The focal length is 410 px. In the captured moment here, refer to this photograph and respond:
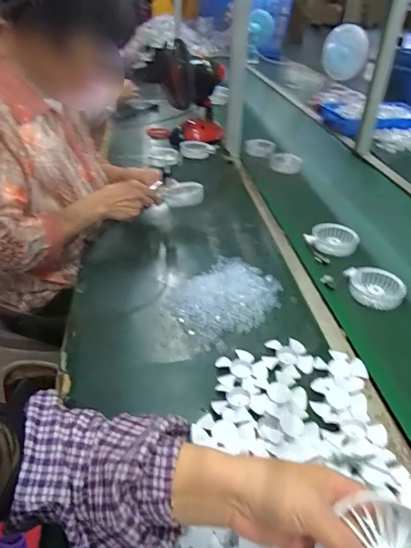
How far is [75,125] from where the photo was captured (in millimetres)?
876

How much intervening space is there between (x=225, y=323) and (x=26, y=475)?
0.401 m

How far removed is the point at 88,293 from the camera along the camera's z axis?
76.3cm

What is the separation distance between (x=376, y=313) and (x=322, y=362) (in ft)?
0.611

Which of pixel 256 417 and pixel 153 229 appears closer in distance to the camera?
pixel 256 417

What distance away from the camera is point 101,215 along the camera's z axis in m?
0.827

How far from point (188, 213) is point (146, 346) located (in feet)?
1.518

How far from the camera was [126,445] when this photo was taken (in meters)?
0.345

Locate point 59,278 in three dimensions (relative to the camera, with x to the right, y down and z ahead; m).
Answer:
(-0.320, 0.010, 0.893)

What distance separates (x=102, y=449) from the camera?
13.48 inches

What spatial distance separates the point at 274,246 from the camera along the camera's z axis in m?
0.905

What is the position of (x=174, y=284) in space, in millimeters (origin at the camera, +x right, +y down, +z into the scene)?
(-60, 19, 777)

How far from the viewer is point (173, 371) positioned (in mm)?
609

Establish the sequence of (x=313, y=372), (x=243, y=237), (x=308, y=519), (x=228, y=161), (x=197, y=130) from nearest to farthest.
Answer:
(x=308, y=519) < (x=313, y=372) < (x=243, y=237) < (x=228, y=161) < (x=197, y=130)

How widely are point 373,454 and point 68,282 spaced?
67.2cm

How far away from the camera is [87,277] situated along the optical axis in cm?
79.4

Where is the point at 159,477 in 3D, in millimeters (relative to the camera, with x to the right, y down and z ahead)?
(-37, 162, 332)

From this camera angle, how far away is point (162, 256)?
86.9 centimetres

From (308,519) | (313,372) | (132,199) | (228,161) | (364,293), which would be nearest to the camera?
(308,519)

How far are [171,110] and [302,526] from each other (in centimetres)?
191.6

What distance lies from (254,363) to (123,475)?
0.335m

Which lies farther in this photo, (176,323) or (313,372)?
(176,323)

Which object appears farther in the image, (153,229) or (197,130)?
(197,130)
